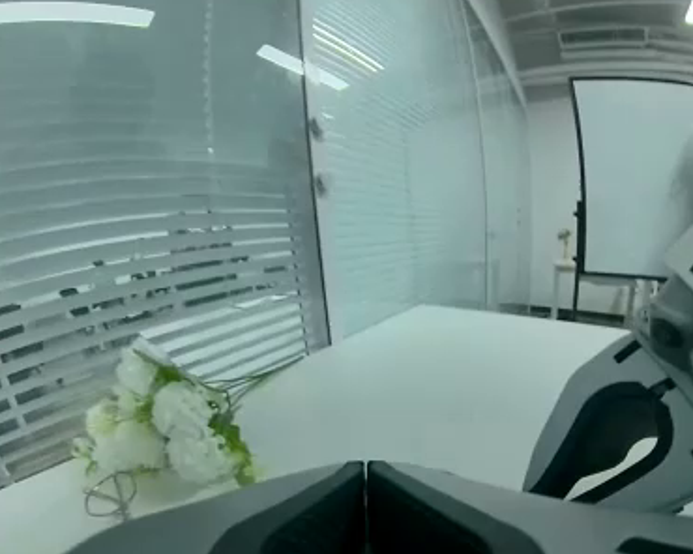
- Given the surface at (229, 510) and the white table near (459, 350), return the one closer to the camera.
- It's the surface at (229, 510).
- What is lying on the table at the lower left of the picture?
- It is a bunch of white flowers with green leaves.
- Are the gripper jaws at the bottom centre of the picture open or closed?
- The gripper jaws are closed, with their tips together.
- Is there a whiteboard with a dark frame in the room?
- Yes, there is.
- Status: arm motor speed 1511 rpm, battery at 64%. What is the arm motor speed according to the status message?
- 1511 rpm
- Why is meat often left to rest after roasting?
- Resting helps the meat keep its juices when it is sliced.
